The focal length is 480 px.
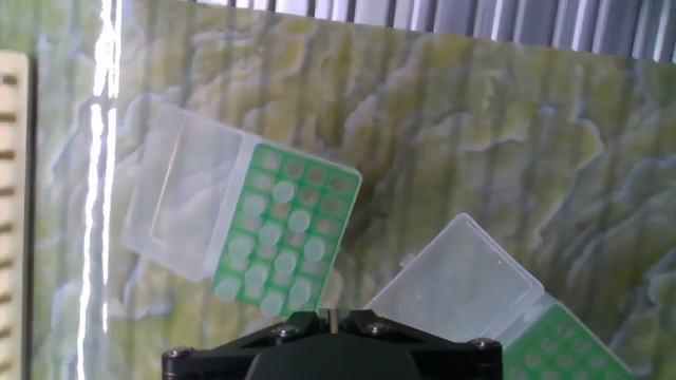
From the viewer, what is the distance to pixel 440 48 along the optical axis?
18.55 inches

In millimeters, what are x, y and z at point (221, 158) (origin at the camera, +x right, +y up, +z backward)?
(-124, 27, -492)

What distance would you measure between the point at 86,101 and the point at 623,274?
1.895 feet

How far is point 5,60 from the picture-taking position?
1.574ft

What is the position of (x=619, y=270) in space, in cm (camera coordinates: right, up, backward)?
(28.4, -8.7, -48.9)

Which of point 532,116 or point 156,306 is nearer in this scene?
point 532,116

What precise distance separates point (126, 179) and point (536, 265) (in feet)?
1.42

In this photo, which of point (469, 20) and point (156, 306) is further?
point (156, 306)

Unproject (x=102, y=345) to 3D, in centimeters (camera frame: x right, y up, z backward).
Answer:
(-25.8, -17.4, -52.1)

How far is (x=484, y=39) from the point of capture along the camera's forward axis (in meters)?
0.47

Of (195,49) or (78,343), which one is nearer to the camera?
(195,49)

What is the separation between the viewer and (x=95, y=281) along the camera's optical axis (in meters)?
0.51

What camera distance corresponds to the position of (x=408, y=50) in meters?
0.47

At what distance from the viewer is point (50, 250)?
20.15 inches

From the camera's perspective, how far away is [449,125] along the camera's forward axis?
0.48m

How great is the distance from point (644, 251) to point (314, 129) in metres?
0.36

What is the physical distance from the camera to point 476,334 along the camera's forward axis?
496 millimetres

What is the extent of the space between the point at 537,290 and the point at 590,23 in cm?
27.0

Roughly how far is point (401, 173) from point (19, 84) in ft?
1.31

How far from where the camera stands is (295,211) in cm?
35.5

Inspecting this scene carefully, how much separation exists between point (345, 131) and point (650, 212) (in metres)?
0.32
